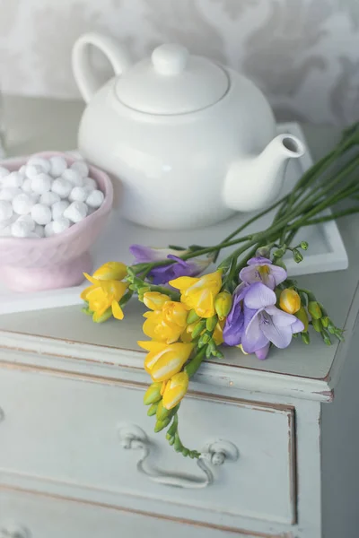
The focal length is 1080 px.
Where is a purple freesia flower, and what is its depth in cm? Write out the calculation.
Pixel: (170, 269)
Edges: (131, 253), (204, 270)
Size in pixels = √((204 - 131)² + (270 - 253)²) = 75 px
Actual size ≈ 6.2 cm
Depth = focal length × actual size / size in pixels = 1080 × 6.2 / 75 = 89.3 cm
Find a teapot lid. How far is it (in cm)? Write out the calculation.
Pixel: (171, 82)
Edges: (116, 87), (227, 78)
Size in pixels = √((227 - 116)² + (87 - 78)²) = 111 px
Actual size ≈ 9.8 cm
Depth = focal length × actual size / size in pixels = 1080 × 9.8 / 111 = 95.4 cm
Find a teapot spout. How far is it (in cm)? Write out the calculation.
Pixel: (260, 174)
Edges: (228, 206), (297, 138)
Size in pixels = √((297 - 228)² + (206 - 138)²) = 97 px
Actual size ≈ 8.3 cm
Depth = focal length × actual size / size in pixels = 1080 × 8.3 / 97 = 92.4 cm
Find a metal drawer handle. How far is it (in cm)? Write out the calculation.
Pixel: (177, 478)
Edges: (122, 446), (234, 461)
Size in pixels = √((234 - 122)² + (461 - 446)²) = 113 px
Actual size ≈ 10.0 cm
Depth = focal length × actual size / size in pixels = 1080 × 10.0 / 113 = 95.6 cm
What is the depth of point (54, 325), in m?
0.919
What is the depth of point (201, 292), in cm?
82.5
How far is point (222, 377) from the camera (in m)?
0.871
